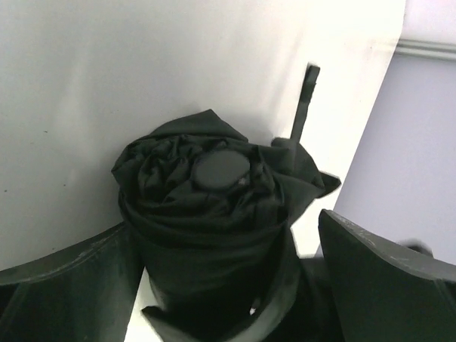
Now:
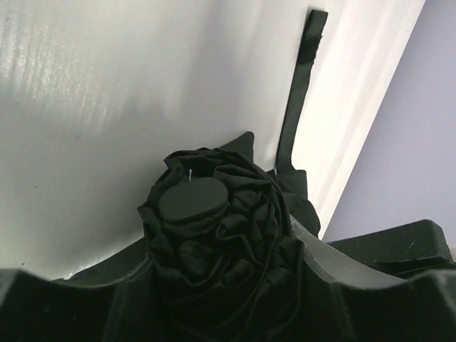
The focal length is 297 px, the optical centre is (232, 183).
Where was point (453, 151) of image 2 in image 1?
[417, 202]
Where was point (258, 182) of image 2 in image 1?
moved
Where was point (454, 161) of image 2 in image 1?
[419, 212]
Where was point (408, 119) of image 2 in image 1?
[377, 173]
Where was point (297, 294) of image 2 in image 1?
on the gripper
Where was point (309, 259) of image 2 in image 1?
on the gripper
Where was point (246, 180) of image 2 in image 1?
moved
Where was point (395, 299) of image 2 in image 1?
on the gripper
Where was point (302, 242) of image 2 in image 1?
on the gripper
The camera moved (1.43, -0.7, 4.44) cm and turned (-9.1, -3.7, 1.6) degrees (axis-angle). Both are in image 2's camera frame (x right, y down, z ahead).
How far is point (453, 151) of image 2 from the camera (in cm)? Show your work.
In image 1: (417, 202)
Lens distortion: small
Without the rotation = (417, 202) rotated by (9.1, 3.7, -1.6) degrees = (445, 149)
Parallax in x = 445 − 453 = -8 px, too small to triangulate
Estimated depth ≈ 61.6 cm
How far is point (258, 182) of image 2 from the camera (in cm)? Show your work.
In image 1: it moved, so can't triangulate
Estimated depth ≈ 10.3 cm
